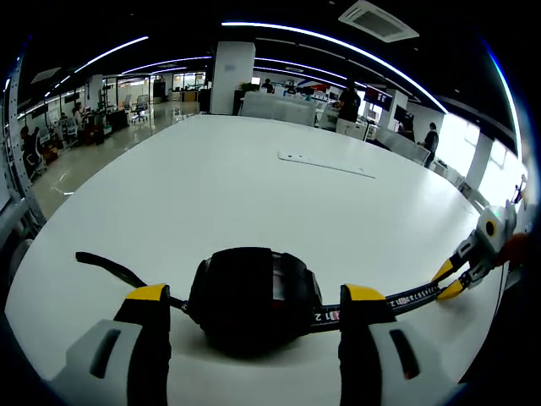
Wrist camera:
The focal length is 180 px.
> From the camera, how far is the case @ (246, 283)?
(A) 0.556 m (B) 0.154 m (C) 0.081 m (D) 0.293 m
(C) 0.081 m
> Need depth of the power strip @ (325, 165) from the camera.
(A) 0.776 m (B) 0.453 m
(B) 0.453 m
> How far does the camera sit from pixel (298, 101)?
(A) 0.238 m (B) 0.377 m (C) 0.946 m (D) 0.597 m
(C) 0.946 m
> Quick one: pixel (139, 129) or pixel (332, 192), which is farther out from the camera?
(A) pixel (332, 192) (B) pixel (139, 129)
(B) pixel (139, 129)
> Based on this photo, what's the distance between pixel (158, 217) and the power strip @ (325, 165)?
(A) 0.412 m (B) 0.651 m
(A) 0.412 m
> Which object lies further away from the lens, pixel (183, 67) or pixel (370, 253)?
(A) pixel (183, 67) (B) pixel (370, 253)
(A) pixel (183, 67)
> Distance from the case @ (246, 283) to pixel (332, 192)?
(A) 0.656 m (B) 0.304 m
(B) 0.304 m
